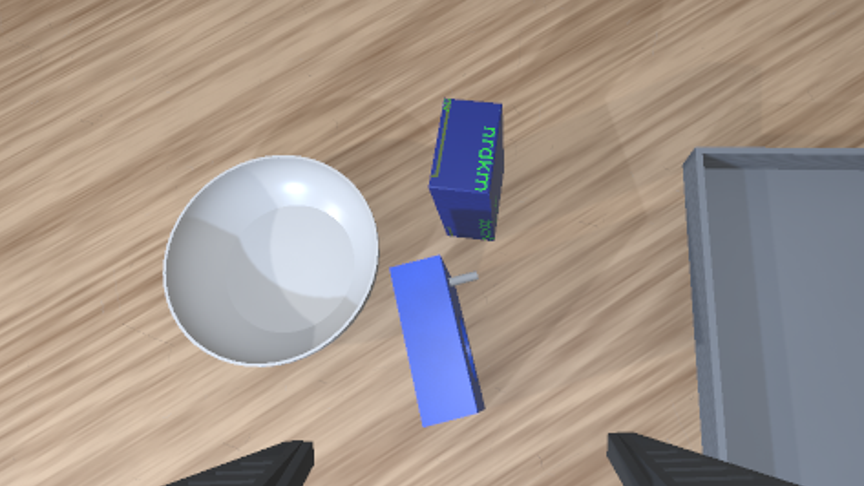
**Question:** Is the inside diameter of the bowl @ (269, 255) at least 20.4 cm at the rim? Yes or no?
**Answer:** No

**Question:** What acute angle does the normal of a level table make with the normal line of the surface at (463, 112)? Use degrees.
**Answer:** 0

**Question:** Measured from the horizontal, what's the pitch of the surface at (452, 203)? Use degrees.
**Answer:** 90

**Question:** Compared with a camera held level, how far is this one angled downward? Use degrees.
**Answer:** 72

